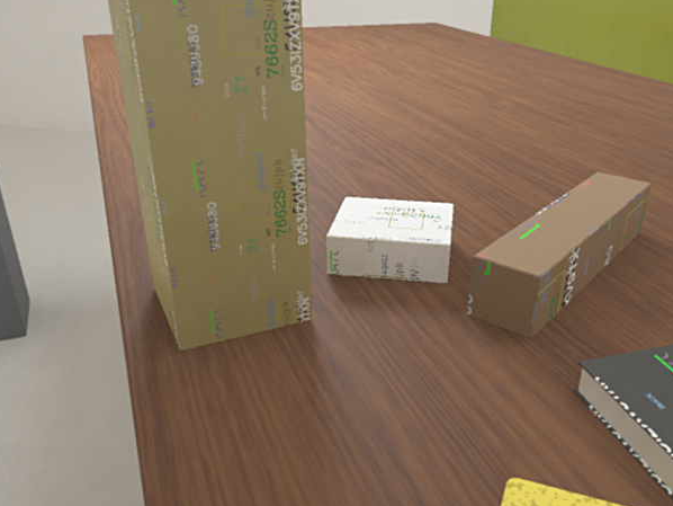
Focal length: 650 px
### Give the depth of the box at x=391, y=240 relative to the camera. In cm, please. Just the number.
41.5

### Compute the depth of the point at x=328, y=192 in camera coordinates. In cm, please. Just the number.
57.4

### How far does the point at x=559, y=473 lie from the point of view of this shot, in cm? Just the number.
26.8

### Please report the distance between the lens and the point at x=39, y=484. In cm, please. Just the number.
145.0

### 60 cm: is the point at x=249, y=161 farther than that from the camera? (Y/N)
N.

